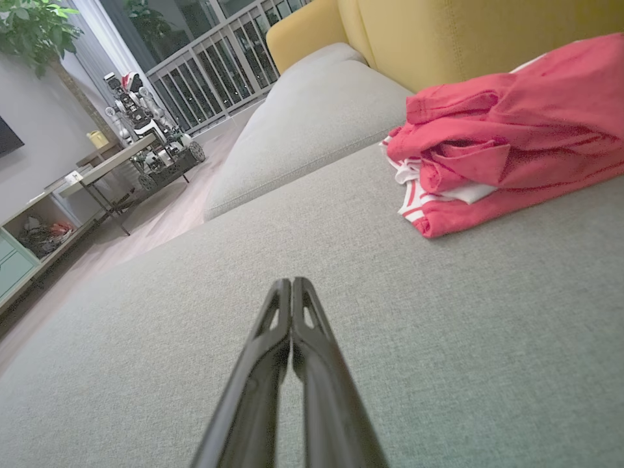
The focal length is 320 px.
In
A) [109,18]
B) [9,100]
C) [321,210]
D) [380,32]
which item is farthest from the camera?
[109,18]

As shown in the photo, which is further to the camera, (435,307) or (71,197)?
(71,197)

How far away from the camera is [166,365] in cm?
26.6

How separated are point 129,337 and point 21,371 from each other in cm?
22.5

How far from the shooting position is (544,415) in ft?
0.484

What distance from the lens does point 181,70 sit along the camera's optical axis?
384.9cm

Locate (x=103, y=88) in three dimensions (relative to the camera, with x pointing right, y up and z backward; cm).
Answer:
(-222.0, 155.8, -332.8)

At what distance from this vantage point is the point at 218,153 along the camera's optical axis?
311.3cm

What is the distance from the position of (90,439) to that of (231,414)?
285mm

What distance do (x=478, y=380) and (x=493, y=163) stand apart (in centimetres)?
13.4

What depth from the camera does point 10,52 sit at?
8.619 feet

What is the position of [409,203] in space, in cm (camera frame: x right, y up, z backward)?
(8.4, 2.5, -28.6)

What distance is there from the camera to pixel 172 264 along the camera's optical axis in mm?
425

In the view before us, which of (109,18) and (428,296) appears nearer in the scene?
(428,296)

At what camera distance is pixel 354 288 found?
0.243m

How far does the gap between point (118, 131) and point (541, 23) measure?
3.536m

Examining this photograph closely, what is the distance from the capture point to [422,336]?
0.196 meters

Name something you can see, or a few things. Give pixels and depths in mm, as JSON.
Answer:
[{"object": "leafy plant", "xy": [32, 30], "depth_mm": 2651}]
